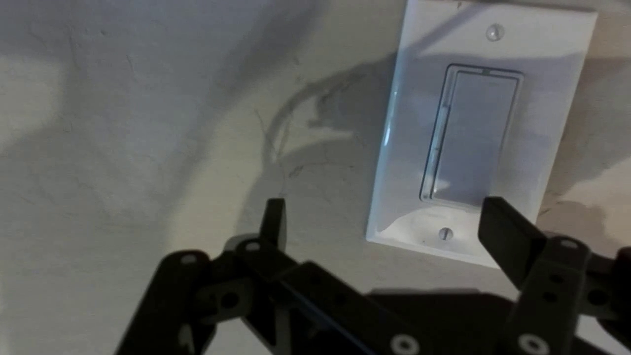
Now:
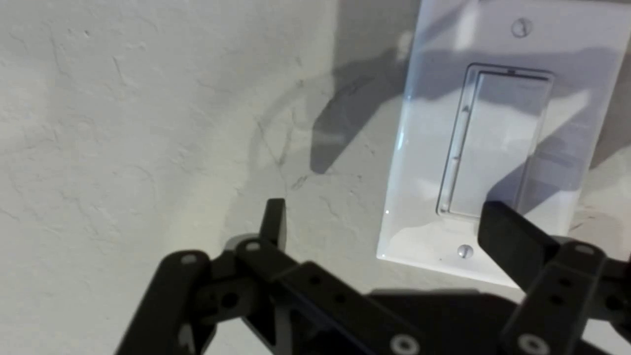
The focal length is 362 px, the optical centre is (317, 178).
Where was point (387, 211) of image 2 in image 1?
[375, 198]
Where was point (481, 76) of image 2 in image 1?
[459, 75]
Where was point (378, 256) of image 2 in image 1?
[367, 239]
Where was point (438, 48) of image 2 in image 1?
[421, 49]
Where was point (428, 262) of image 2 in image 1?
[412, 244]
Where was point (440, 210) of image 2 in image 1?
[423, 196]
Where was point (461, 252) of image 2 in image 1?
[442, 234]
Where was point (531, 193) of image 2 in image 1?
[504, 181]
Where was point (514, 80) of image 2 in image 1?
[488, 79]
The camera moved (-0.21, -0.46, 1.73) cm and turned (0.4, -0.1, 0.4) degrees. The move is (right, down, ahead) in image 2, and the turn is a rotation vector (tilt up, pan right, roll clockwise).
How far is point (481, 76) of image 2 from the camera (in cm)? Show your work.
Same point in image 1: (459, 75)
Lens distortion: small
Without the rotation = (459, 75) rotated by (-0.4, 0.1, -0.4) degrees = (459, 77)
Disparity in x = 459 - 481 = -22 px
Pixels from centre = 459 - 317 = 142 px
Depth = (focal length · move right - pixels from centre · move ahead) / disparity = (362 · (-0.21) - 142 · 1.73) / (-22) = (-76.02 - 245.66) / (-22) = -321.68 / (-22) = 14.6 cm
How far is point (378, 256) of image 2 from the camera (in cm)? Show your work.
Same point in image 1: (367, 239)
Lens distortion: small
Without the rotation = (367, 239) rotated by (-0.4, 0.1, -0.4) degrees = (368, 241)
Disparity in y = 241 - 256 = -15 px
Pixels from centre = 241 - 178 = 63 px
Depth = (focal length · move down - pixels from centre · move ahead) / disparity = (362 · (-0.46) - 63 · 1.73) / (-15) = (-166.52 - 108.99) / (-15) = -275.51 / (-15) = 18.4 cm
